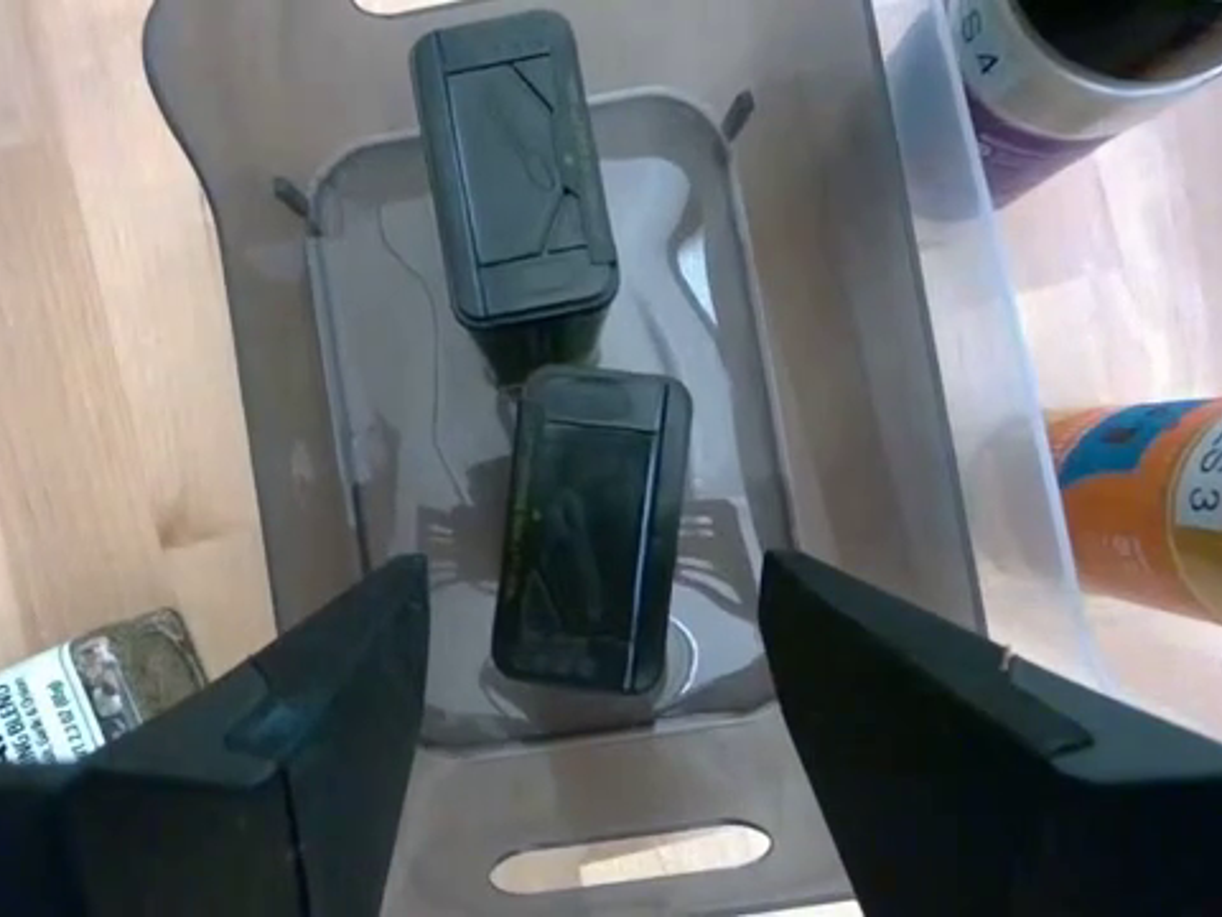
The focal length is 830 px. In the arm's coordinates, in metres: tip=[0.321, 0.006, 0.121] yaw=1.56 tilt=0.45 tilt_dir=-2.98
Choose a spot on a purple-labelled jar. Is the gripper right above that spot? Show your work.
Purple-labelled jar: pixel (1070, 64)
Spot straight below the gripper: (581, 584)
Offset right in the picture ≈ 0.085 m
Offset up in the picture ≈ 0.088 m
Picture right, in the arm's axes = (cos(yaw), sin(yaw)) = (cos(1.56), sin(1.56)) = (0.011, 1.000)
Picture up, in the arm's axes = (-sin(yaw), cos(yaw)) = (-1.000, 0.011)
Move = offset right × picture right + offset up × picture up = 0.085 × (0.011, 1.000) + 0.088 × (-1.000, 0.011) = (-0.087, 0.086) m
New position = tip + move = (0.321, 0.006) + (-0.087, 0.086) = (0.234, 0.092) m
Length of the move = √((-0.087)² + 0.086²) = 0.122 m
Lined up (within 0.02 m)? 0.122 ≥ 0.02, so no
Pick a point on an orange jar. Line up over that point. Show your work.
Orange jar: pixel (1197, 497)
Spot straight below the gripper: (581, 584)
Offset right in the picture ≈ 0.112 m
Offset up in the picture ≈ 0.015 m
Picture right, in the arm's axes = (cos(yaw), sin(yaw)) = (cos(1.56), sin(1.56)) = (0.011, 1.000)
Picture up, in the arm's axes = (-sin(yaw), cos(yaw)) = (-1.000, 0.011)
Move = offset right × picture right + offset up × picture up = 0.112 × (0.011, 1.000) + 0.015 × (-1.000, 0.011) = (-0.014, 0.112) m
New position = tip + move = (0.321, 0.006) + (-0.014, 0.112) = (0.307, 0.118) m
Length of the move = √((-0.014)² + 0.112²) = 0.113 m
Lined up before moving (within 0.02 m)? 0.113 ≥ 0.02, so no
